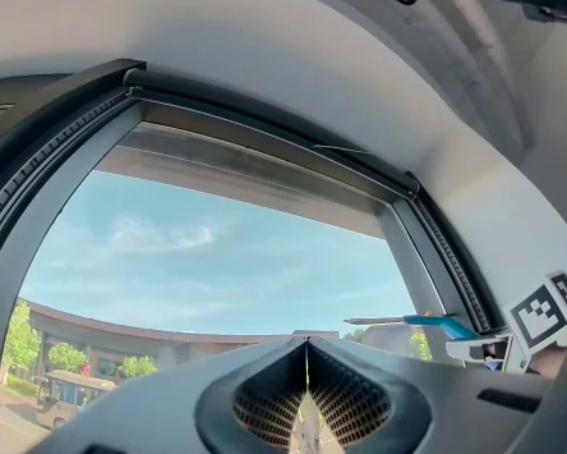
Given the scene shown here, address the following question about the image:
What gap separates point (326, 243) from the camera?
520 mm

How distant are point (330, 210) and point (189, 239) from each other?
397 millimetres

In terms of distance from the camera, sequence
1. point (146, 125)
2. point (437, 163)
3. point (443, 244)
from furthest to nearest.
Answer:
point (437, 163) → point (443, 244) → point (146, 125)

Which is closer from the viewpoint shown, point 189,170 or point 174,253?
point 174,253

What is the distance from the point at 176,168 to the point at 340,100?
43.6 centimetres

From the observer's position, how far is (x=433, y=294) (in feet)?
1.35

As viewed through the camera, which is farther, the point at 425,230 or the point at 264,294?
the point at 425,230

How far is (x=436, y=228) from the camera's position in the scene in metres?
0.45

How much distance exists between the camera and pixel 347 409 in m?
0.06

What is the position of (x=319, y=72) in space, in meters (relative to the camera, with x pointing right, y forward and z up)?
(0.077, 0.391, 0.369)

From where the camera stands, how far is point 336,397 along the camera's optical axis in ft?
0.23

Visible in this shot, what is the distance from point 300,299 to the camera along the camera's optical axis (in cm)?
41.6

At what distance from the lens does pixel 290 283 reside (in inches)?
16.79

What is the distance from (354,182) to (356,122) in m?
0.17

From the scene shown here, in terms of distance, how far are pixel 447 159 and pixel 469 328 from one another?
518mm

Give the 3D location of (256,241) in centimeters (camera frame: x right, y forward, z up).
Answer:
(-6.4, 44.3, -3.2)

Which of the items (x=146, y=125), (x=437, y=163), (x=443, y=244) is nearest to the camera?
(x=146, y=125)

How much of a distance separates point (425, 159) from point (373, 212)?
10.89 inches

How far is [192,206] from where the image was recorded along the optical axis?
0.42 meters

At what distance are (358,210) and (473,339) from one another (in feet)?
1.68

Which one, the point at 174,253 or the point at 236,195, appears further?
the point at 236,195

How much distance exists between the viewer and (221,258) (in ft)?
1.30

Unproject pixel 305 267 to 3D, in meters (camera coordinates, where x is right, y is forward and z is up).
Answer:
(0.054, 0.461, -0.100)
